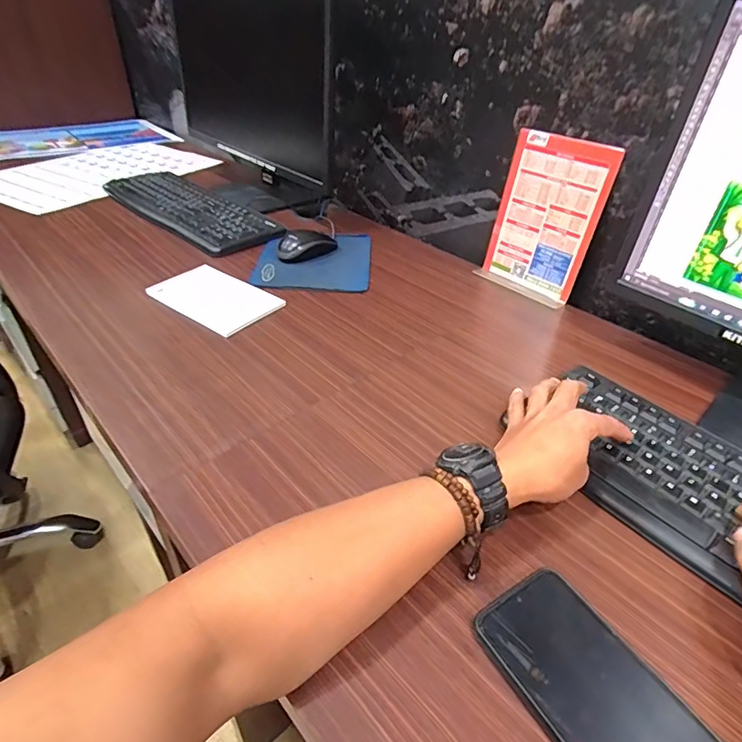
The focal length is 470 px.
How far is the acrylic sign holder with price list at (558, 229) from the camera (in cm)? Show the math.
Endpoints: (574, 137), (522, 294)
Physical span: about 24.0 cm
Apparent span = sqrt((574 - 522)^2 + (294 - 137)^2) = 165 px
Distance from the camera = focal length * physical span / apparent span = 470 * 24.0 / 165 = 68.4 cm
